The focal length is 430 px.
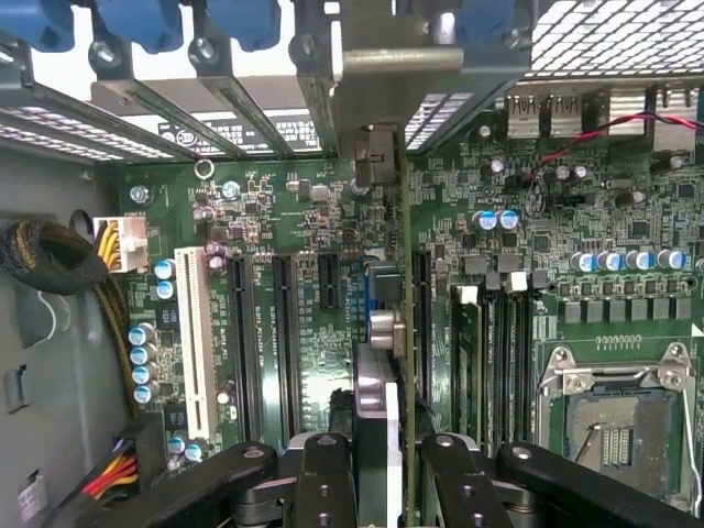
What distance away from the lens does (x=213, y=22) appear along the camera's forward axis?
3.03 inches

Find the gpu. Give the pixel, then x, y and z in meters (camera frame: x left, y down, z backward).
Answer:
(376, 408), at (-0.007, 0.037, -0.113)

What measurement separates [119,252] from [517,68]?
159mm

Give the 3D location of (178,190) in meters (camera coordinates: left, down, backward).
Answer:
(0.078, -0.036, -0.196)

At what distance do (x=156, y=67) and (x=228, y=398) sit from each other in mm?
149

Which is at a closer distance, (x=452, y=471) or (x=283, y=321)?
(x=452, y=471)

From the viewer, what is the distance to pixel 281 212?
19.7cm

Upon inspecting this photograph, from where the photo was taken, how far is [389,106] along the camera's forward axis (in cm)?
10.8

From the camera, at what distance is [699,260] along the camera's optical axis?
200 millimetres

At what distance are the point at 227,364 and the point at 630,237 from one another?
7.76 inches

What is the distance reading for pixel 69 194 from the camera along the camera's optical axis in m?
0.17

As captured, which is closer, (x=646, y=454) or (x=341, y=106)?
(x=341, y=106)

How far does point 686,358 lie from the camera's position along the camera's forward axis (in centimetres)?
20.4

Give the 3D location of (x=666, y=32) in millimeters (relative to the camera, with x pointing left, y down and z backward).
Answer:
(-87, -65, -118)

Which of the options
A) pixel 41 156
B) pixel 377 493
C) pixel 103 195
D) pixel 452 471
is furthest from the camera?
pixel 103 195

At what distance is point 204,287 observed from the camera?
19.4 centimetres

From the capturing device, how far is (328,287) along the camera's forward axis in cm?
19.1

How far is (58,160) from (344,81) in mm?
133
